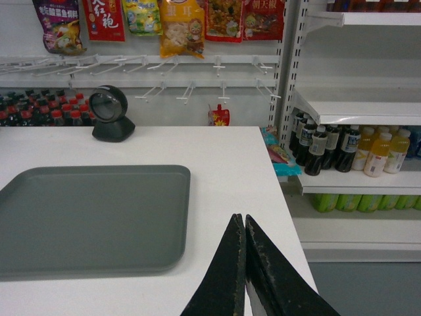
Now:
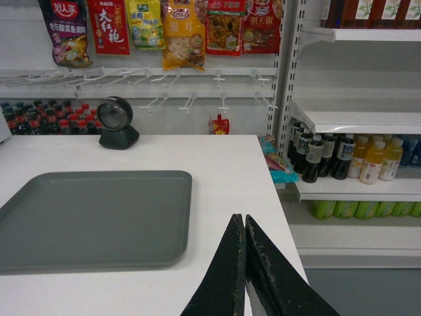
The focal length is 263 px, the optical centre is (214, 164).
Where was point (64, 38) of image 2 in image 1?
[55, 23]
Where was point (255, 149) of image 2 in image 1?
[257, 141]
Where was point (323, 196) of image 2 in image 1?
[327, 189]
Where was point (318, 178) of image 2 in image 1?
[321, 171]
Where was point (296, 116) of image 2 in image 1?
[299, 106]
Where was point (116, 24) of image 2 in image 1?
[109, 8]
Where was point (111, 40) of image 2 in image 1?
[105, 25]
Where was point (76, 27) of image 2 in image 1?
[67, 12]
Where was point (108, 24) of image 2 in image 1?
[102, 7]
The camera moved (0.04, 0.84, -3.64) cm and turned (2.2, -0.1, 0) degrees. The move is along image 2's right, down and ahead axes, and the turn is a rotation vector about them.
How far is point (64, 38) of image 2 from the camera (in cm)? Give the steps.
Same point in image 1: (55, 23)
Lens distortion: small
With the camera's turn undone = (55, 23) rotated by (-2.2, 0.1, 0) degrees = (59, 36)
Disparity in x = 59 - 64 = -5 px, too small to triangulate
Depth ≈ 100.7 cm
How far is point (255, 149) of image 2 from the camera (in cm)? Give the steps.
Same point in image 1: (257, 141)
Lens distortion: small
With the camera's turn undone = (257, 141) rotated by (-2.2, 0.1, 0) degrees = (257, 151)
Disparity in x = 257 - 255 = 2 px, too small to triangulate
Depth ≈ 72.5 cm
